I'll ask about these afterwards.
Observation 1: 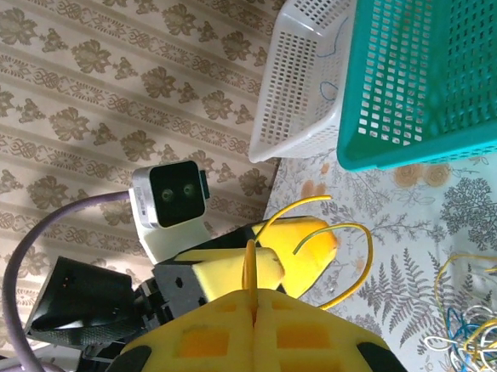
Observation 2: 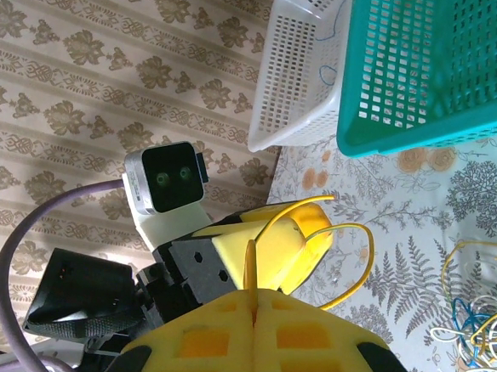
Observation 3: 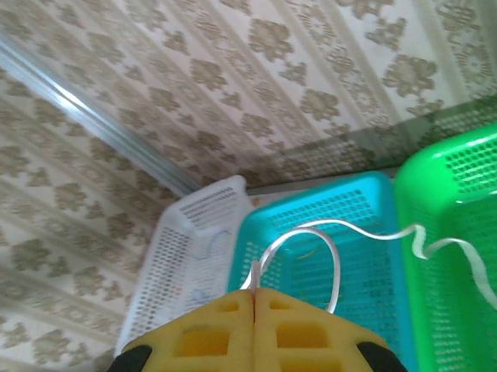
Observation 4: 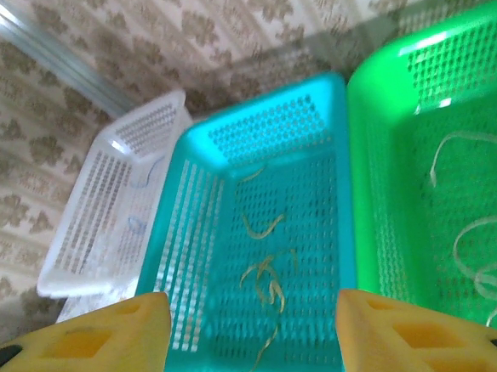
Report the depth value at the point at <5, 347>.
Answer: It's 64 mm away.
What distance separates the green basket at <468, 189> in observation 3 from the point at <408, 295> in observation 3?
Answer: I get 198 mm.
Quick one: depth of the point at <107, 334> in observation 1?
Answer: Somewhere near 241 mm.
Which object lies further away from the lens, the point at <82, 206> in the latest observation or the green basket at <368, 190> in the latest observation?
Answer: The point at <82, 206> in the latest observation is further away.
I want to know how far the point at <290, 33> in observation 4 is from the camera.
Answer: It's 485 mm away.
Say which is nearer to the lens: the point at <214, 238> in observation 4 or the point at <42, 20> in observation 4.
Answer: the point at <214, 238> in observation 4
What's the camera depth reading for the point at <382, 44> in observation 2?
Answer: 359 mm, roughly.
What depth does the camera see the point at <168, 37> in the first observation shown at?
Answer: Close to 694 mm.
